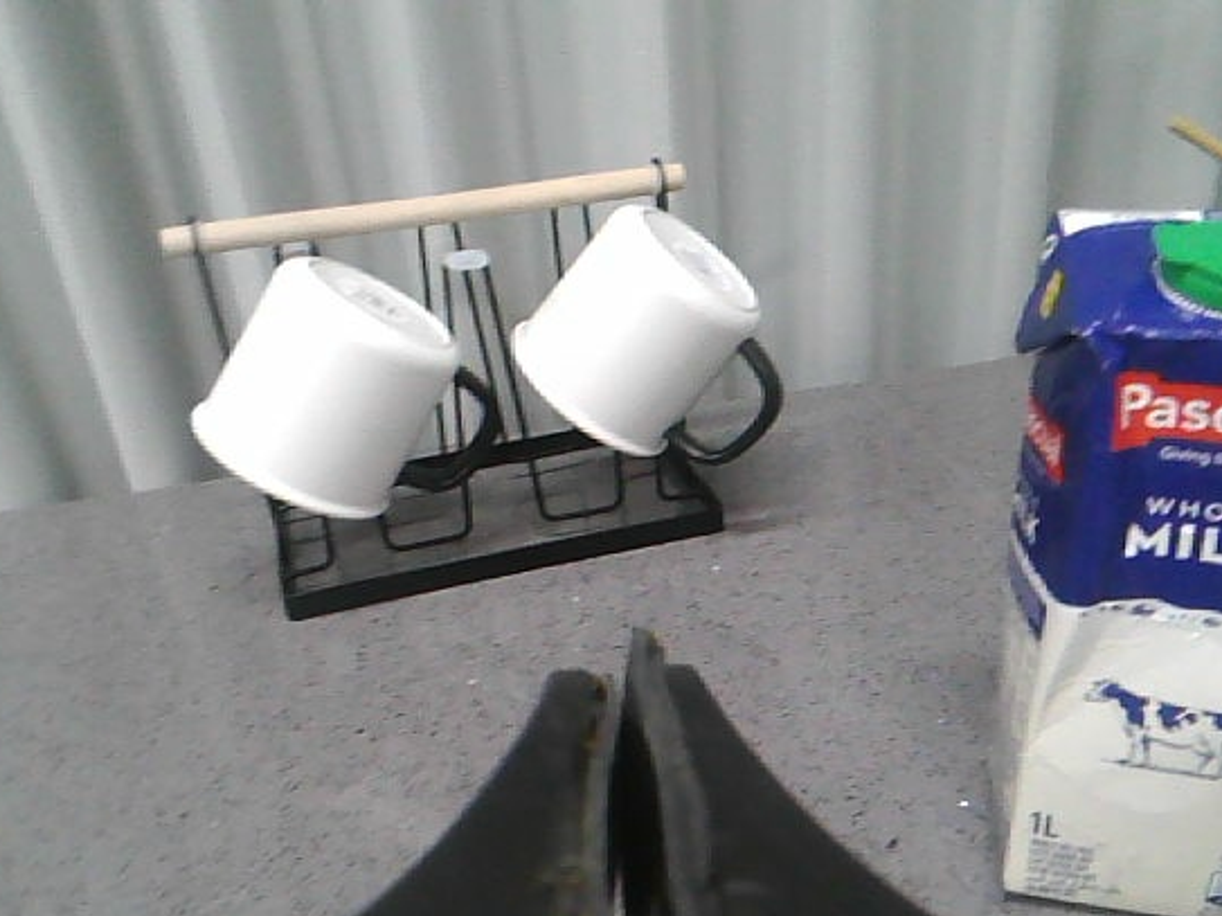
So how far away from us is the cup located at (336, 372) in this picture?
45.5 cm
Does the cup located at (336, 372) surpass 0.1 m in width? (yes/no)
Yes
